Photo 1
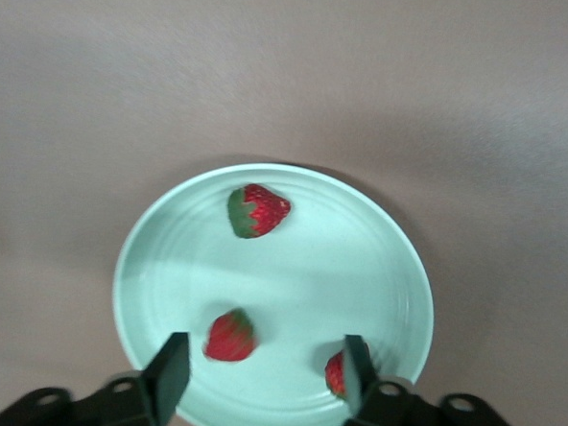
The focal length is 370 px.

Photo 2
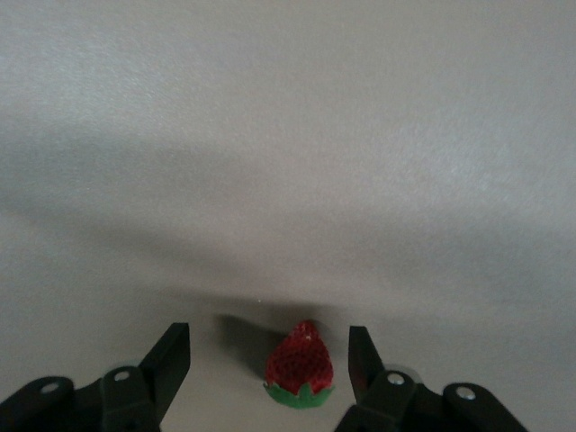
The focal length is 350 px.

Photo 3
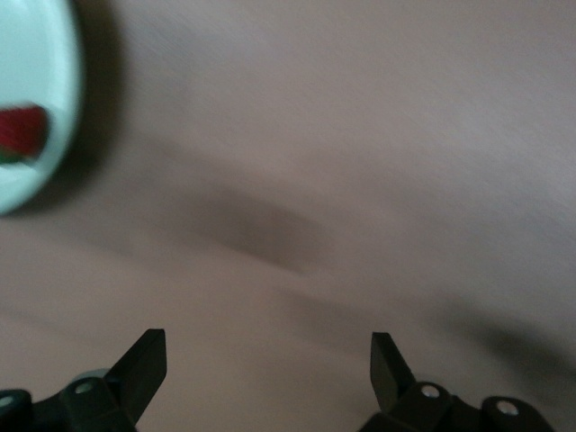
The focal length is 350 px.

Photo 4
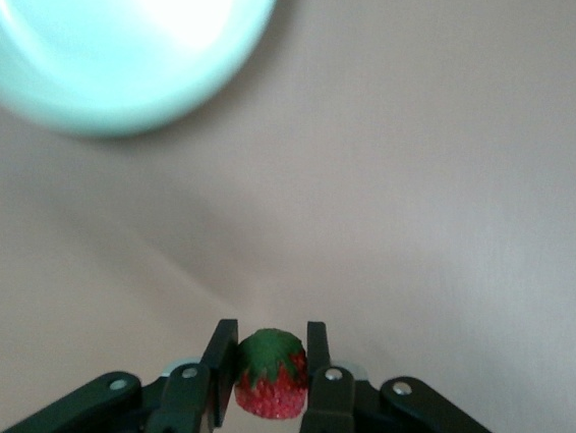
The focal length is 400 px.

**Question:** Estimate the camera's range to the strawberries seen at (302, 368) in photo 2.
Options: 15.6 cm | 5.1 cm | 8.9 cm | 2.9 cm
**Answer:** 15.6 cm

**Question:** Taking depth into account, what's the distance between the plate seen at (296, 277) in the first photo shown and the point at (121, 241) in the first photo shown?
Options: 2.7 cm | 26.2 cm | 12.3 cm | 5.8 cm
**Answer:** 12.3 cm

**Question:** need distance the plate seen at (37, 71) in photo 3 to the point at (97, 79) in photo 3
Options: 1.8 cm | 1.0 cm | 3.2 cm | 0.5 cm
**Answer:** 3.2 cm

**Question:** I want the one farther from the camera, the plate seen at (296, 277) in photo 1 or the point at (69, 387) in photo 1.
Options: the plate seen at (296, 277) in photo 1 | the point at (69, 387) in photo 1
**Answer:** the point at (69, 387) in photo 1

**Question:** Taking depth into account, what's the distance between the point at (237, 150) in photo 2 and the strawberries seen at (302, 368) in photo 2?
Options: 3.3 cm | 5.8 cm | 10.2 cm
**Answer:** 10.2 cm

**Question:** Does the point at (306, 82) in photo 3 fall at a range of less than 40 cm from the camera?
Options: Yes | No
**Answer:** Yes

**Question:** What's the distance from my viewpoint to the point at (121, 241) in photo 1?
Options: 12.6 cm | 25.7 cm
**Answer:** 25.7 cm

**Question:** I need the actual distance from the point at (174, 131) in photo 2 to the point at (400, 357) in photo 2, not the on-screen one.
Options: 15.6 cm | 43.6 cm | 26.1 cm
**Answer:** 15.6 cm

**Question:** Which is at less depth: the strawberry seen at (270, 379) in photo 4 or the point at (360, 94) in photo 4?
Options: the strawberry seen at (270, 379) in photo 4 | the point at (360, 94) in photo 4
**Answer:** the strawberry seen at (270, 379) in photo 4

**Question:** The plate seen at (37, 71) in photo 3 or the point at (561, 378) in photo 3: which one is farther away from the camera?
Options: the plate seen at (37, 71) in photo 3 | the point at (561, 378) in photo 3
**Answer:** the point at (561, 378) in photo 3

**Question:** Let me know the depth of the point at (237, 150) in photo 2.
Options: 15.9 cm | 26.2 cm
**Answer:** 15.9 cm

